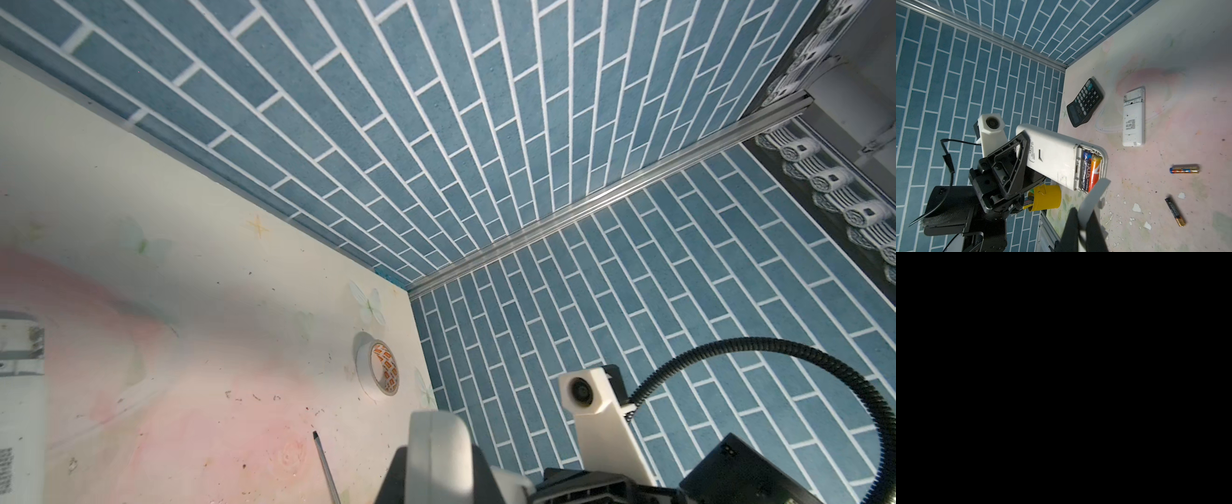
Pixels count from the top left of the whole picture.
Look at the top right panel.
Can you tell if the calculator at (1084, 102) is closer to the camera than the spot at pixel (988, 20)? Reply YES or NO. YES
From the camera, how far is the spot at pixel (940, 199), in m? 0.222 m
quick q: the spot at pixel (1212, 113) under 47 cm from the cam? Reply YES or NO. YES
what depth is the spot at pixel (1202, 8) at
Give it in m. 0.247 m
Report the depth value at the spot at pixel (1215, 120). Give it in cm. 20.2 cm
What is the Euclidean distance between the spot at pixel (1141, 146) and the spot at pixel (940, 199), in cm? 36.6 cm
